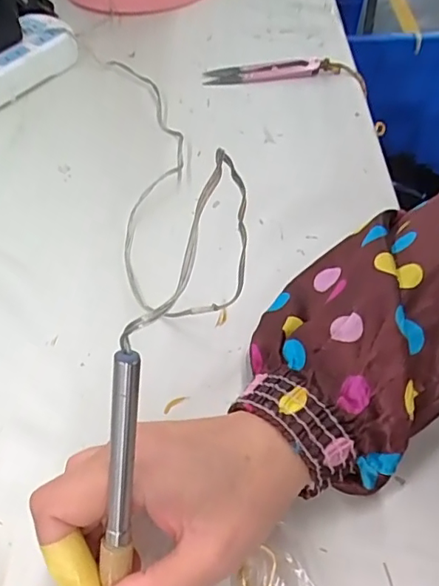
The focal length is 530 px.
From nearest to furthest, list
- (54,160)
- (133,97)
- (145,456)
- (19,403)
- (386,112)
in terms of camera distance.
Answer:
(145,456), (19,403), (54,160), (133,97), (386,112)

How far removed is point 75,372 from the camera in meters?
0.306

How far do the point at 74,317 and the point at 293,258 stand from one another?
15.0 cm

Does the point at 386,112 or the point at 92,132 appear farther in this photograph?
the point at 386,112

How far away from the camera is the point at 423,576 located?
238 millimetres

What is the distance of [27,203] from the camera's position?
407 millimetres

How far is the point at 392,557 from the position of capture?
24.3cm

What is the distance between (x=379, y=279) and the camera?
262 mm

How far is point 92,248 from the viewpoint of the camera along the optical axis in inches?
14.66

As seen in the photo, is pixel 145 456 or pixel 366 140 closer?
pixel 145 456

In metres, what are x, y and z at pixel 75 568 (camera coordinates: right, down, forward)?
(-0.052, 0.100, 0.181)

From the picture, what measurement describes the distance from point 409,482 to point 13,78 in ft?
1.522

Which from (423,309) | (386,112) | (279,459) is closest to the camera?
(279,459)

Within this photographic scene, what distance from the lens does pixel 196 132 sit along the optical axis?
0.447m

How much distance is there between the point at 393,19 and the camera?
7.703ft

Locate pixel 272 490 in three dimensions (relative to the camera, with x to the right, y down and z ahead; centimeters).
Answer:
(2.1, 8.0, 21.1)

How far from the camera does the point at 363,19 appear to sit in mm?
1784

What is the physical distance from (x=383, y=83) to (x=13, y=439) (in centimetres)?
116.0

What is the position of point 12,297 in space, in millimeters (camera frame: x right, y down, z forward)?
(-138, 3, 341)

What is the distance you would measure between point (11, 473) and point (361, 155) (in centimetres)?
34.1

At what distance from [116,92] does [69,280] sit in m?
0.235

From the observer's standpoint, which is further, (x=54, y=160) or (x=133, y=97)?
(x=133, y=97)

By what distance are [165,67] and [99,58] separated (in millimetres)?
73
